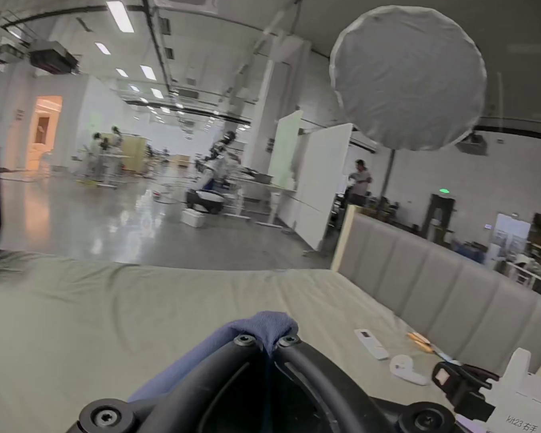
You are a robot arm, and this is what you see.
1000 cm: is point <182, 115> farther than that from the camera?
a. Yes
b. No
b
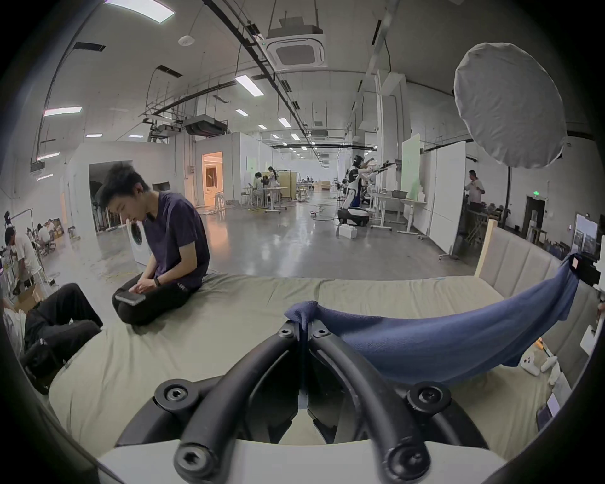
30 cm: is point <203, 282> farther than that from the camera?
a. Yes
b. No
a
